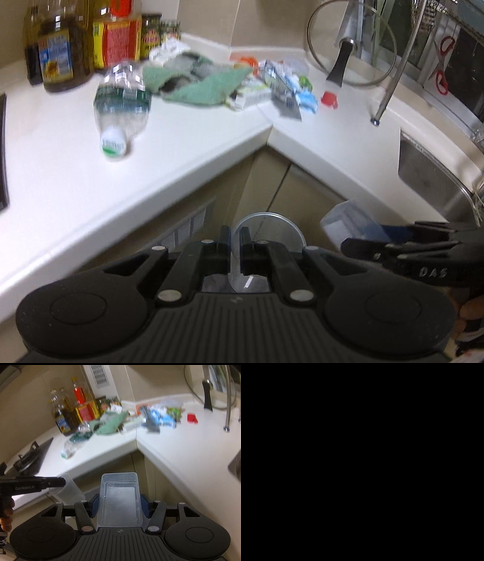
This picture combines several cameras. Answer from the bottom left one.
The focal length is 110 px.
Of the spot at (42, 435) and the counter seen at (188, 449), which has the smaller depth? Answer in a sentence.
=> Between the spot at (42, 435) and the counter seen at (188, 449), the one that comes first in depth is the counter seen at (188, 449).
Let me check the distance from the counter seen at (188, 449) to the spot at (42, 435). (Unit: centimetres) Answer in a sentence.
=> The actual distance between the counter seen at (188, 449) and the spot at (42, 435) is close to 92.7 cm.
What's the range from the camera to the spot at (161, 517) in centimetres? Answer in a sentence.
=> In this image, the depth of the spot at (161, 517) is roughly 6.8 cm.
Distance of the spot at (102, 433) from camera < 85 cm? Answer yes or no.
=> yes
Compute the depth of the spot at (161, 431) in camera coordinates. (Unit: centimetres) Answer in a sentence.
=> Measured from the camera, the spot at (161, 431) is 32.9 cm away.
